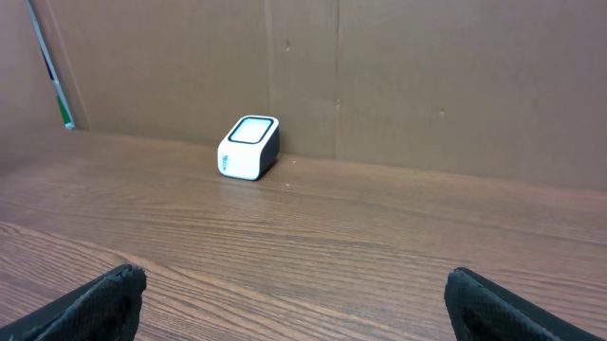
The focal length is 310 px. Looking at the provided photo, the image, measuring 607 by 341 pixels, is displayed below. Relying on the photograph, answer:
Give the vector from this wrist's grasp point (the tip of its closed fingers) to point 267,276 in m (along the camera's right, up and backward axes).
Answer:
(-0.037, -0.087, -0.255)

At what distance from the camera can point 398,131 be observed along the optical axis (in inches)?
23.25

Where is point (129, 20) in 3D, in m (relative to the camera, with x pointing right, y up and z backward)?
(-0.407, 0.354, -0.724)

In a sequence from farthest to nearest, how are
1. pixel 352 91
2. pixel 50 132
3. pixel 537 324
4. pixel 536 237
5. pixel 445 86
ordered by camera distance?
pixel 50 132 → pixel 352 91 → pixel 445 86 → pixel 536 237 → pixel 537 324

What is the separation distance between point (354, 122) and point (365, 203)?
0.192 meters

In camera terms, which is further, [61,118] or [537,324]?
[61,118]

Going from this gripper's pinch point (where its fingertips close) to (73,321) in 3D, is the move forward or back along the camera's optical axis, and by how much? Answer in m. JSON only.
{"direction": "back", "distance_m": 0.028}

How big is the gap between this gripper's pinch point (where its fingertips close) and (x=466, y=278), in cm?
4.8

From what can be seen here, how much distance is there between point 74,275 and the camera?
357 millimetres

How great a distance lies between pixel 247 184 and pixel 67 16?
0.712 m

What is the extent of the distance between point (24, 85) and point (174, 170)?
0.668 m

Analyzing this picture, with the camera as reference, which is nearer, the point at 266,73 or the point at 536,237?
the point at 536,237

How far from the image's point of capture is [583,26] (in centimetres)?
44.0

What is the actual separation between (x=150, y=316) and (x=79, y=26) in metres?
0.842

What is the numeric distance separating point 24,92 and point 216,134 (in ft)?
2.115

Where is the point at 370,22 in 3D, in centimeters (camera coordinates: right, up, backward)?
(12.1, 25.6, -53.3)

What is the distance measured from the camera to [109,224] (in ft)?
1.470

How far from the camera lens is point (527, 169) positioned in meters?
0.540

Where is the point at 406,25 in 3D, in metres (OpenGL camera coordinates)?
(0.178, 0.244, -0.516)

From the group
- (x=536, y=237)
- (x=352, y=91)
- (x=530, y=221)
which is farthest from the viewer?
(x=352, y=91)

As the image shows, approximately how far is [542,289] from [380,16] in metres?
0.454

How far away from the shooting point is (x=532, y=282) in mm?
332

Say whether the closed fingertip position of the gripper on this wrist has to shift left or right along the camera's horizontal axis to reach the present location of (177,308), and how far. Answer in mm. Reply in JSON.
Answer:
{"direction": "left", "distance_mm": 125}

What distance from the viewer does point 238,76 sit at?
66.6 cm

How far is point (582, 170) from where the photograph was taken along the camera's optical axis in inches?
20.17

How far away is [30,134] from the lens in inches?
34.42
